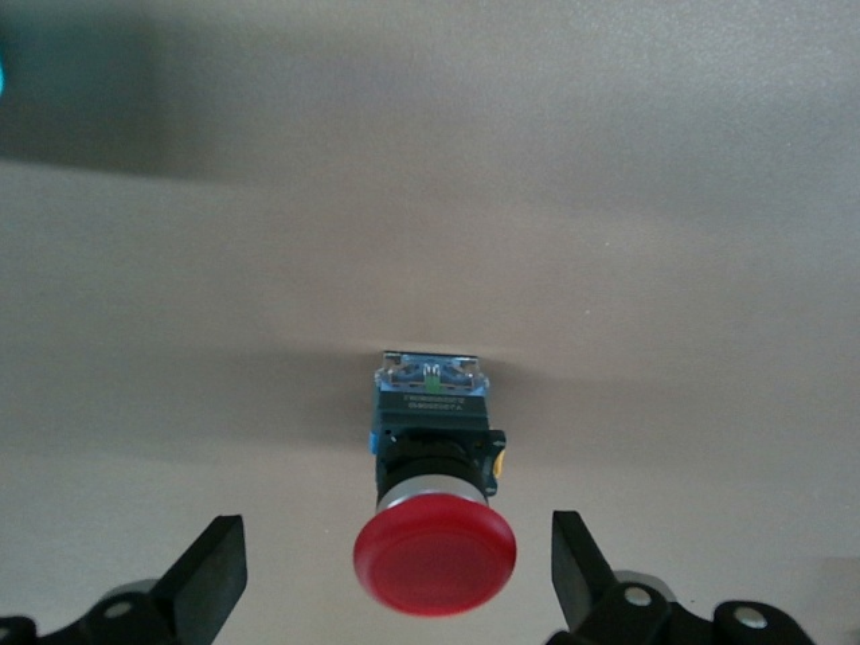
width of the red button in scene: 4 cm
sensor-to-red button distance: 13 cm
